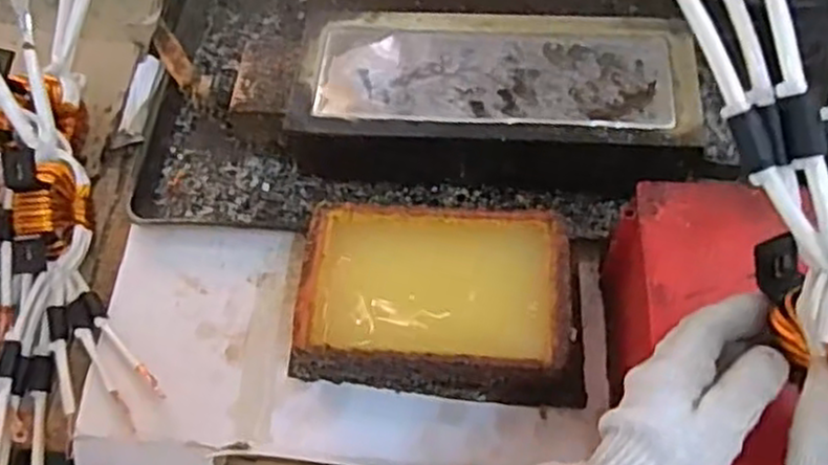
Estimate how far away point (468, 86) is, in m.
0.65
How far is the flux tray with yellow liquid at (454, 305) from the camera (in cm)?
60.5
